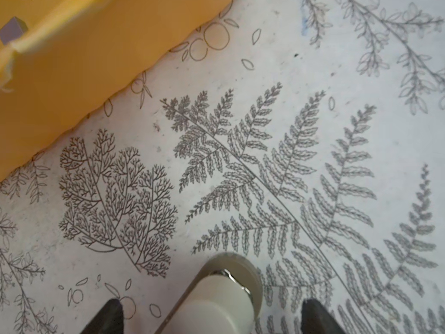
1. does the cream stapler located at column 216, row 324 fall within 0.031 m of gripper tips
yes
